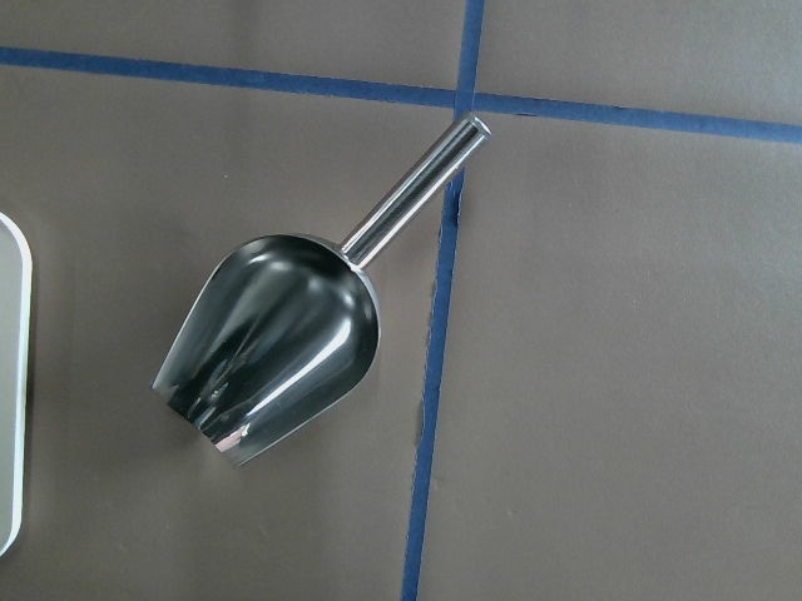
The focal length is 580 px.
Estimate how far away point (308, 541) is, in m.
0.358
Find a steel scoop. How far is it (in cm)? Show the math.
Pixel: (270, 344)
Edge pixels: (196, 426), (474, 116)
Size in pixels = sqrt((474 - 196)**2 + (426 - 116)**2) = 416 px
Actual size ~ 23.3 cm
Distance from the camera = focal length * actual size / size in pixels = 580 * 23.3 / 416 = 32.5 cm
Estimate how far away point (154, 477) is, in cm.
35.6
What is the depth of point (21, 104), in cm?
33.3
